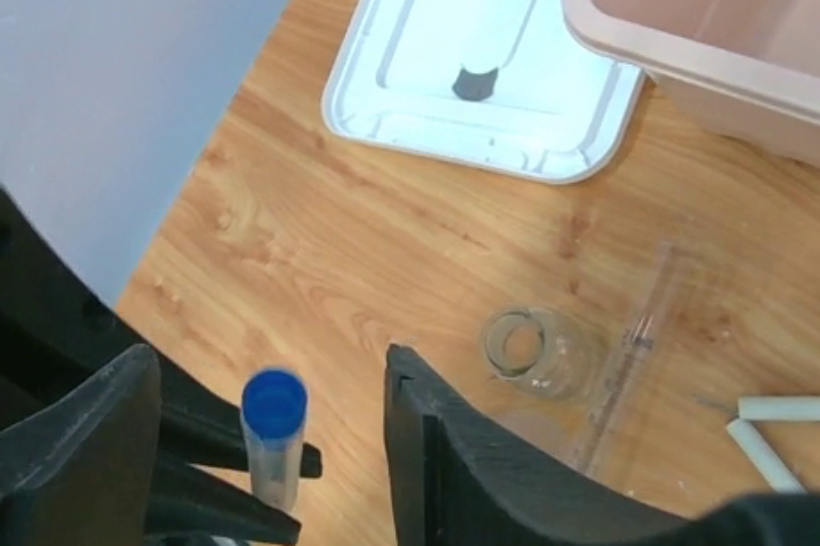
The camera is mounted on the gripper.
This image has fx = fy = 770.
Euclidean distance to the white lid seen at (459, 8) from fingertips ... 441 mm
